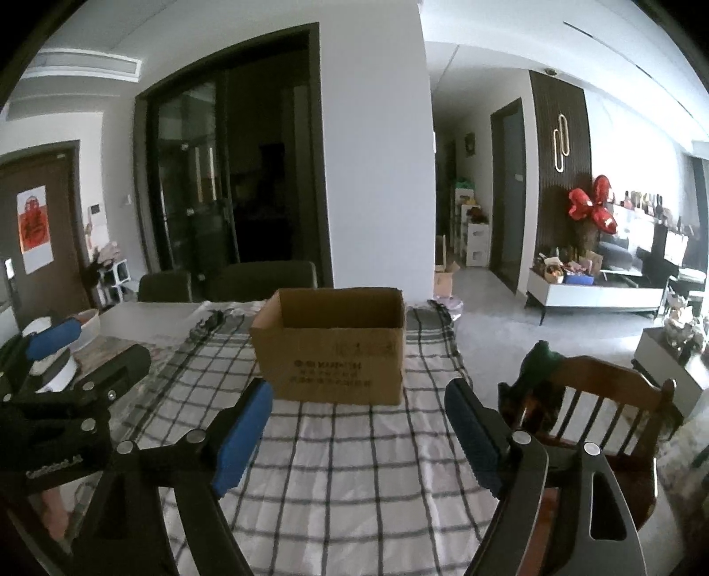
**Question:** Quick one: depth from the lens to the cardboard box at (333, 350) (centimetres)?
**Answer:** around 38.3 centimetres

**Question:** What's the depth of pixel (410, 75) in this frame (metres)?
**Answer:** around 1.075 metres

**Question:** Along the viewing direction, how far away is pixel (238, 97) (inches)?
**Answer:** around 51.1 inches

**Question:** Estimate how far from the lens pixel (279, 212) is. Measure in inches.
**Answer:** around 65.7 inches

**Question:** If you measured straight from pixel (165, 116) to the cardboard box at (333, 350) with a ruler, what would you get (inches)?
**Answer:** around 89.2 inches

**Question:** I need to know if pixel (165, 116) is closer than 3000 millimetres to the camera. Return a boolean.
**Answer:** true

